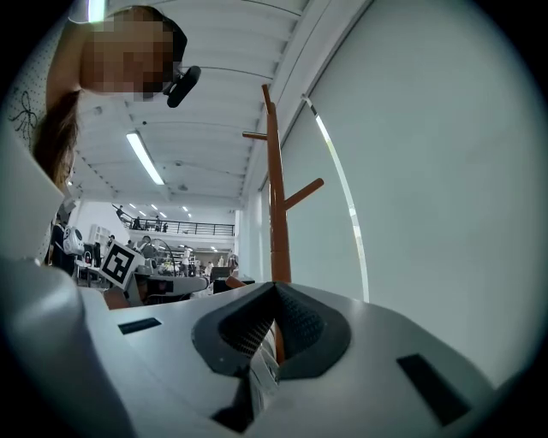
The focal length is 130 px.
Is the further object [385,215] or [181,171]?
[181,171]

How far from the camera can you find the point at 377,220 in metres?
0.428

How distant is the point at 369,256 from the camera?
1.459 ft

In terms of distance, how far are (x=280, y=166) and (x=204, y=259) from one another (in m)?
3.531

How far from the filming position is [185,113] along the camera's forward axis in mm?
1153

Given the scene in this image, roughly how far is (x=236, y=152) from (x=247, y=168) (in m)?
0.390

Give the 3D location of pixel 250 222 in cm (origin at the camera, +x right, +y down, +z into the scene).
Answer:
(-43.0, 6.7, 227.9)

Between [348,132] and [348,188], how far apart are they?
311 millimetres

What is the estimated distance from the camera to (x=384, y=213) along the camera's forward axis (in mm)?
401

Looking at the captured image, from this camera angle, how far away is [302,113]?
102.2 cm

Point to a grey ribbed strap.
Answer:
[261, 371]

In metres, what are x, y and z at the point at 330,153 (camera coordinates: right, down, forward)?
(0.340, -0.396, 0.695)

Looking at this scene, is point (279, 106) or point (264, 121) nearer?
point (279, 106)

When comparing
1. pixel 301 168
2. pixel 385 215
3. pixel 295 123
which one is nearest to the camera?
pixel 385 215

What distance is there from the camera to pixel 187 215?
2.929m

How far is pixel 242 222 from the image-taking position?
9.453 feet

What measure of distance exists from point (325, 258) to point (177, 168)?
2763 millimetres

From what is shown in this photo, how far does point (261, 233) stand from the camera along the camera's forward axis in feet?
7.169
